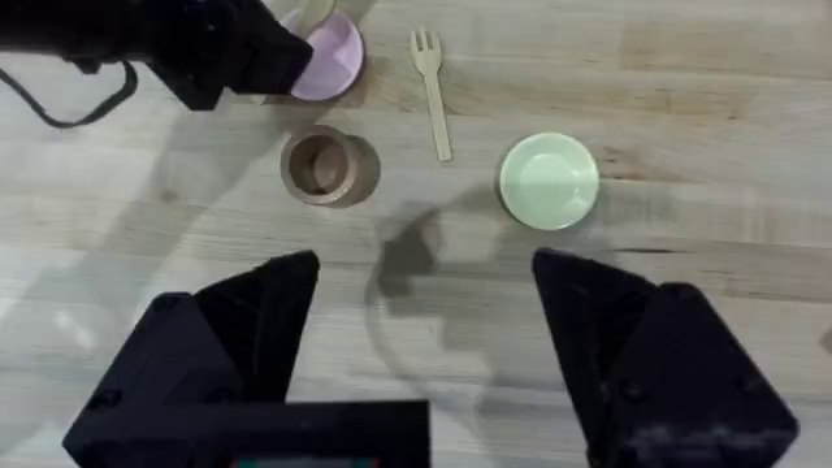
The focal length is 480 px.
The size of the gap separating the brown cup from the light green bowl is 10.0 cm.
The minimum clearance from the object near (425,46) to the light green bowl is 4.1 cm.
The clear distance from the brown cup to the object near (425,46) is 4.9 cm.
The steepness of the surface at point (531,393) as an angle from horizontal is 0°.
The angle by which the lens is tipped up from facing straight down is 3°.
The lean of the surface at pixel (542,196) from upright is 88°.
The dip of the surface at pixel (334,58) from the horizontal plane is 7°.
